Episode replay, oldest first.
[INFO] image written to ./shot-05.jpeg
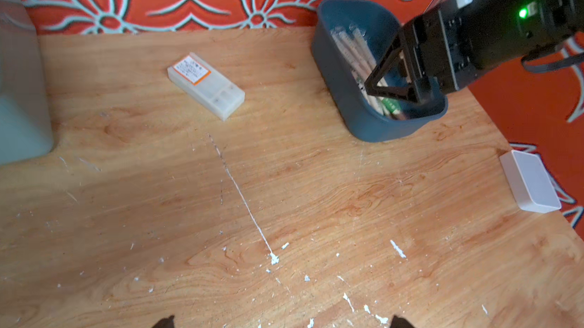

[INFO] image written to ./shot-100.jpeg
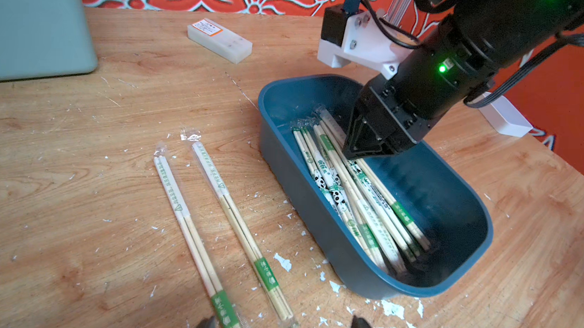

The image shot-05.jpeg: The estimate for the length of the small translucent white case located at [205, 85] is 0.101 metres.
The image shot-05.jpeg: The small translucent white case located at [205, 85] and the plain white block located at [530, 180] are 0.566 metres apart.
